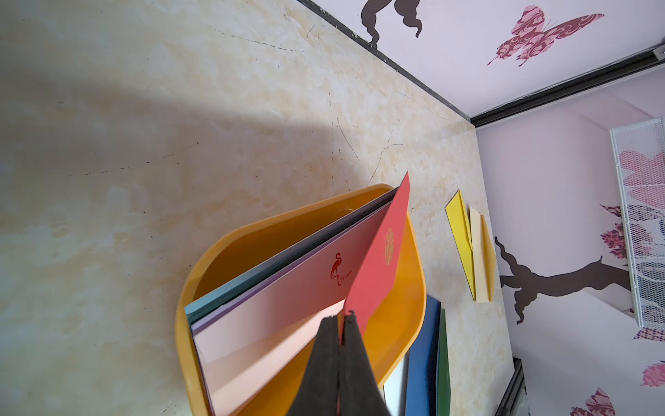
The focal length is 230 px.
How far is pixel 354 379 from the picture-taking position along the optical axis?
0.209 ft

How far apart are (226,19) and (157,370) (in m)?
0.281

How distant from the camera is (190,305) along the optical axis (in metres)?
0.112

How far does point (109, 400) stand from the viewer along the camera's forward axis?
14.0 centimetres

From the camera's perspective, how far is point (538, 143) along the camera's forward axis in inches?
28.04

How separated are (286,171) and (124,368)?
0.183m

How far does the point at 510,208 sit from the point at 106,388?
0.936 metres

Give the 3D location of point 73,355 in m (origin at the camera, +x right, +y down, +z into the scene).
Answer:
(-0.150, 0.084, 0.133)

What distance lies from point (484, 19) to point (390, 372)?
0.566m

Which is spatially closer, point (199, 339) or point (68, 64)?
point (199, 339)

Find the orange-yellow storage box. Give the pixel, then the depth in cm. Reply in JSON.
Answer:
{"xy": [251, 229], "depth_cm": 14.8}

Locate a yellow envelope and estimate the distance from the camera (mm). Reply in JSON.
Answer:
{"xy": [458, 229], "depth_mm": 553}

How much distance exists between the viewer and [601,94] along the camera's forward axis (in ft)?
2.052

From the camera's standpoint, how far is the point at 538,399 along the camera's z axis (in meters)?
0.686

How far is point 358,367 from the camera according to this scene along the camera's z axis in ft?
0.221

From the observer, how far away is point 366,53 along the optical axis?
0.391m

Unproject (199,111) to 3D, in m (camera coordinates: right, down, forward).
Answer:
(-0.115, -0.070, 0.198)

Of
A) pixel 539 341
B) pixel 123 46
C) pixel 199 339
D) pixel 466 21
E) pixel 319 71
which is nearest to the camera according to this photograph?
pixel 199 339

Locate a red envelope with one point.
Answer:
(382, 258)

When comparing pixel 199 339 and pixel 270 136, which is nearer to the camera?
pixel 199 339
